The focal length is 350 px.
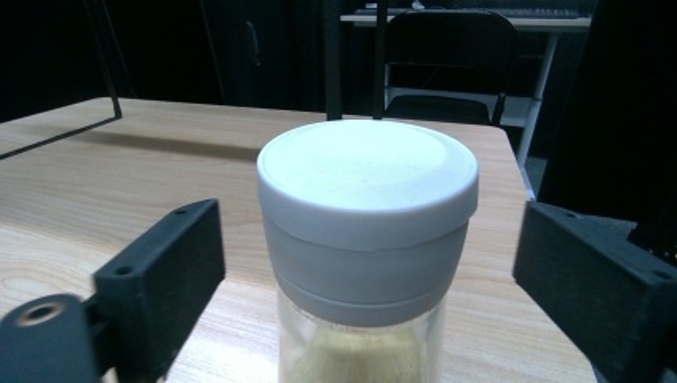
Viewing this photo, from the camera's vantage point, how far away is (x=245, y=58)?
1.62 m

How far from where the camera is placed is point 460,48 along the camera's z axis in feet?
3.63

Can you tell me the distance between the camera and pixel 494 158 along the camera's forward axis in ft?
1.30

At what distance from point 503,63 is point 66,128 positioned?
1149 millimetres

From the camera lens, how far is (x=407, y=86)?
1781 millimetres

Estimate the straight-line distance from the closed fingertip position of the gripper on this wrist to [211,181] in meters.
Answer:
0.24

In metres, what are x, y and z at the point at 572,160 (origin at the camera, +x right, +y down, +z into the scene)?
(0.726, -0.101, 1.064)

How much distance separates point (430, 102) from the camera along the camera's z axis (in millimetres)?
1428

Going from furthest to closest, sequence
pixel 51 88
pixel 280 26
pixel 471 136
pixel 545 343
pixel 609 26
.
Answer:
1. pixel 280 26
2. pixel 51 88
3. pixel 609 26
4. pixel 471 136
5. pixel 545 343

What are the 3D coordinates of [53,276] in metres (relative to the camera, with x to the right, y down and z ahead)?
(-0.167, 0.050, 0.203)

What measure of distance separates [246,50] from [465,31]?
1.02 metres

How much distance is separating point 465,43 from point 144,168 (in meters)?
1.06

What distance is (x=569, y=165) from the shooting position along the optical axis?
1.07 metres

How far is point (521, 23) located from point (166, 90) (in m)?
1.47

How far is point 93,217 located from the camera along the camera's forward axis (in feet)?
0.85

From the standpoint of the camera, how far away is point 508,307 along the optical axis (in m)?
0.20

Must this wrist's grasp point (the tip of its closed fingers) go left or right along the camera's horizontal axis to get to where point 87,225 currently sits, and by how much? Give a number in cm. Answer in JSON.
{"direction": "left", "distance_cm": 19.0}

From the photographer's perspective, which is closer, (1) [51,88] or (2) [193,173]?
(2) [193,173]

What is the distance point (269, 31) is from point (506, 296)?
6.195ft

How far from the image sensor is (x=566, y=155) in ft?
3.50

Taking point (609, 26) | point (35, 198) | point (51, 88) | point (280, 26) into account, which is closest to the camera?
point (35, 198)

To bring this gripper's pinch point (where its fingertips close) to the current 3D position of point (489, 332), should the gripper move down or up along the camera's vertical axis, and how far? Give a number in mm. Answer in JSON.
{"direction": "down", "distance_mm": 66}

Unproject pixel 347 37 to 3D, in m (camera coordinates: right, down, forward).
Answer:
(0.057, -0.908, 2.019)

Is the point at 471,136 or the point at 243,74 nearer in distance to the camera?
the point at 471,136

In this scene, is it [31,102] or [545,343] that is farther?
[31,102]

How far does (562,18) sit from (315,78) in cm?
133.9

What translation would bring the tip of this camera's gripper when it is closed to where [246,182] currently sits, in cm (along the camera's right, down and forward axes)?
(-9.3, -1.8, 20.8)
